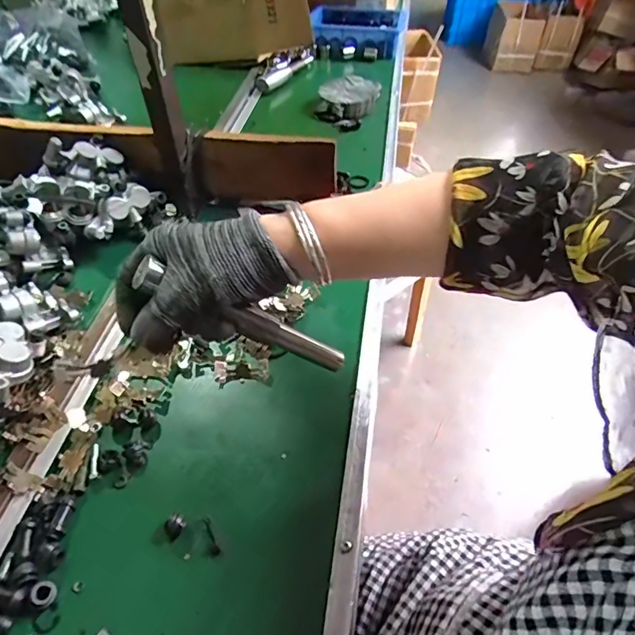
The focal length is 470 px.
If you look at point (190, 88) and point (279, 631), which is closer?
point (279, 631)

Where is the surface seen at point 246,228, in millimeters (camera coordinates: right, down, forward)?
(-45, -56, 297)

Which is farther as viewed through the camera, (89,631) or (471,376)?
(471,376)

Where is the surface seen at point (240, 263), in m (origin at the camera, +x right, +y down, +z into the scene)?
(-0.048, -0.034, 0.293)

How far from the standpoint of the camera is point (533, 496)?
113.2 centimetres

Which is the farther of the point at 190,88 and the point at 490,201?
the point at 190,88

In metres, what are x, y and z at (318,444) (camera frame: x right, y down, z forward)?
(0.001, 0.114, 0.419)

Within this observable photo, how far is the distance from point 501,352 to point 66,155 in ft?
3.689

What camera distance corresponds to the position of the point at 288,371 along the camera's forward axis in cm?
46.8

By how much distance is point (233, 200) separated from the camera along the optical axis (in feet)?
2.135

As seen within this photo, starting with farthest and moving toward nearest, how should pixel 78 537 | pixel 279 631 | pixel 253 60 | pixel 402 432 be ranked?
pixel 402 432
pixel 253 60
pixel 78 537
pixel 279 631

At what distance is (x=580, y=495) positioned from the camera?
43.71 inches

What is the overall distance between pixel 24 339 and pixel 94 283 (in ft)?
0.429

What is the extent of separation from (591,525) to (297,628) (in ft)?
0.738

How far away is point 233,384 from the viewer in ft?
1.514

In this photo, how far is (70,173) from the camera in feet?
1.888

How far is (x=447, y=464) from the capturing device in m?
1.169

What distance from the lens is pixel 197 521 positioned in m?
0.376

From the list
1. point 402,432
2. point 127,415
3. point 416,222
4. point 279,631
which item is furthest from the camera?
point 402,432

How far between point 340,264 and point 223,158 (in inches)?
14.62

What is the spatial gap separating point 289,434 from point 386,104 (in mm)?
689

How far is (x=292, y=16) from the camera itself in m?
0.930

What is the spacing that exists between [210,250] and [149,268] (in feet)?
0.148
